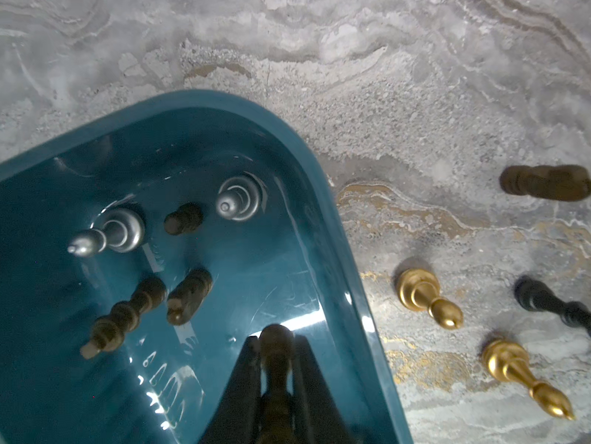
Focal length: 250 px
[request] What is the depth value of the spot at pixel (x=489, y=238) (meters)? Format: JSON
[reply] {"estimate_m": 0.161}
[request] Tell me the distance from the camera to the spot at pixel (x=137, y=322). In meters, please. Format: JSON
[reply] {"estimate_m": 0.127}
[request] Looking at this photo, what's the depth of the spot at pixel (x=102, y=34) (meters)? Format: JSON
[reply] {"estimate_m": 0.130}
[request] How far off is the spot at pixel (x=263, y=230) from whoever took this picture (meters)? Format: JSON
[reply] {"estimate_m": 0.150}
[request] the depth at the spot at pixel (x=286, y=61) (meters)? Format: JSON
[reply] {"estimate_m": 0.137}
[request] I'd like the distance from the camera to the spot at pixel (x=547, y=55). In meters, please. Format: JSON
[reply] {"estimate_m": 0.143}
[request] Depth reading at the spot at pixel (x=249, y=82) (meters)? Format: JSON
[reply] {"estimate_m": 0.138}
